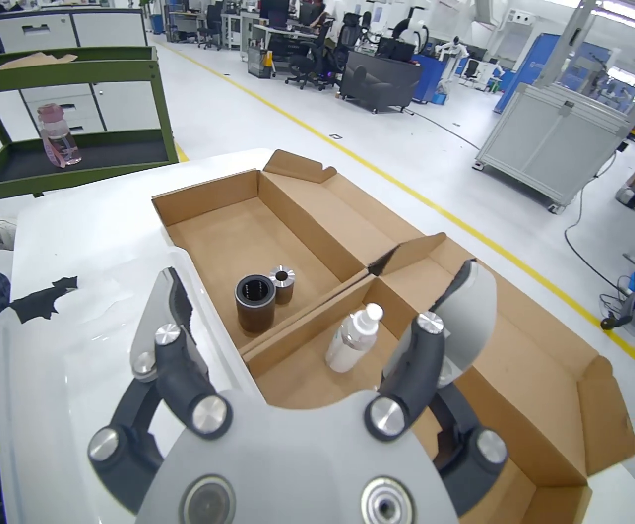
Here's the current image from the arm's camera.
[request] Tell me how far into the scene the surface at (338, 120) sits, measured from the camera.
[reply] 277.2 cm.
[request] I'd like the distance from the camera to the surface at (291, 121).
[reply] 254.6 cm.
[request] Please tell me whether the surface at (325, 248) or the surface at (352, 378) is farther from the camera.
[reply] The surface at (325, 248).
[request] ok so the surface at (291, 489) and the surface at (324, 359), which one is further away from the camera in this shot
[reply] The surface at (324, 359).
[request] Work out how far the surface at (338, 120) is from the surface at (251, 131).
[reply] 113.5 cm.
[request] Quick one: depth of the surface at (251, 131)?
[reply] 220.9 cm.
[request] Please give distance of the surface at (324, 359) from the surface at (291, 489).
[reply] 29.2 cm.
